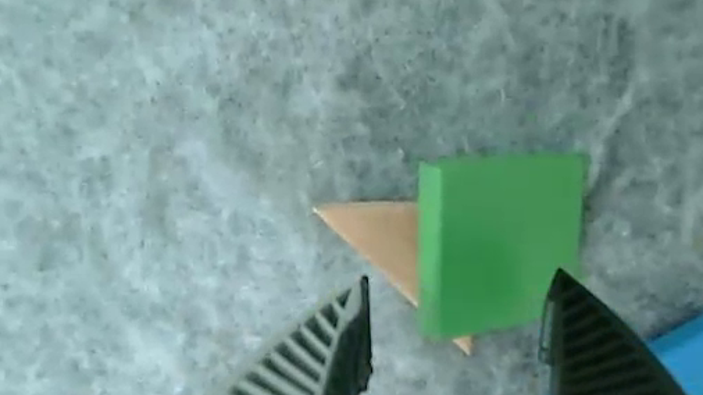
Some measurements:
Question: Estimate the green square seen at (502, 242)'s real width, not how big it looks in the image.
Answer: 3.4 cm

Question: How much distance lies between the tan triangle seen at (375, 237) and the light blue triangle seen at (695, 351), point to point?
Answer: 7.1 cm

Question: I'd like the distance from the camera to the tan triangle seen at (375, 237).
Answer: 12.9 cm

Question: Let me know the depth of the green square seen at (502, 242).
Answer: 12.4 cm

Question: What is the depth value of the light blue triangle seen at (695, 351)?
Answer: 13.4 cm

